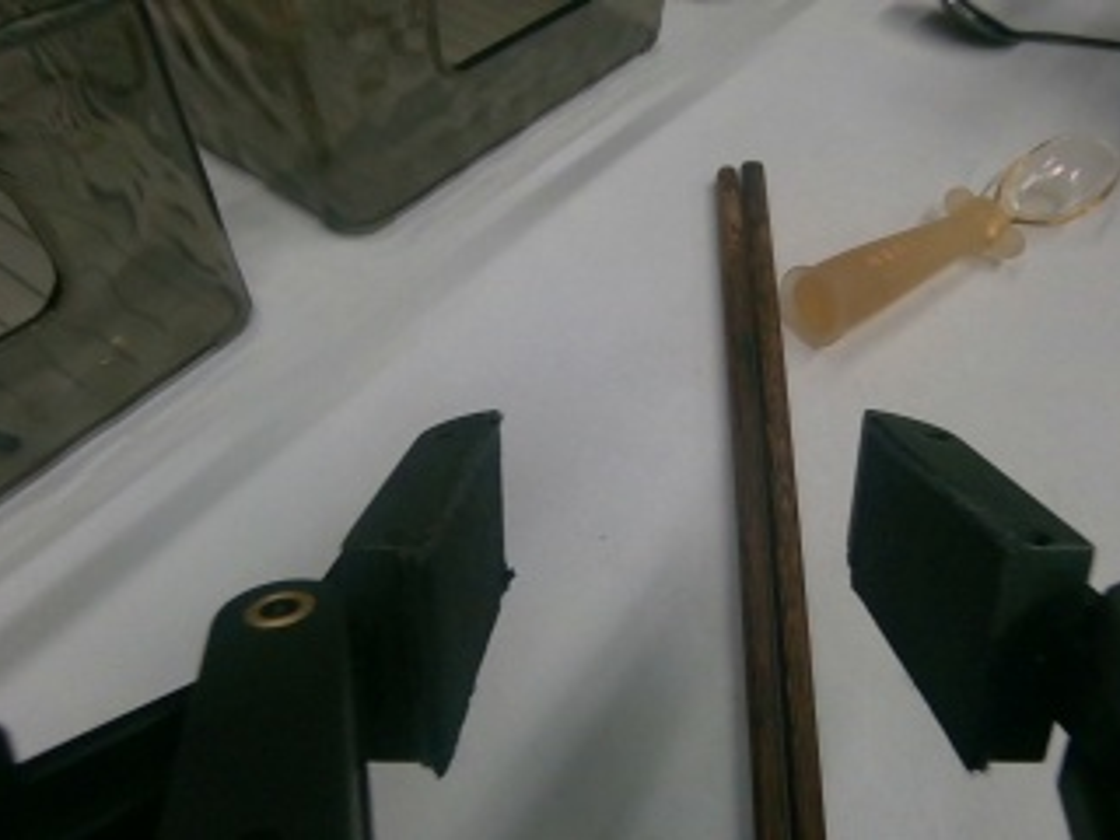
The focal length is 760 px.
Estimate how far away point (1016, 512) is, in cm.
7.2
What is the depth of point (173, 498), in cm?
15.0
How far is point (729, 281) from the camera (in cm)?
19.9
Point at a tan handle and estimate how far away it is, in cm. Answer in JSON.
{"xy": [838, 292], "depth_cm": 18.2}
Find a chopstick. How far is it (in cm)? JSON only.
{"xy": [775, 603], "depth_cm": 14.8}
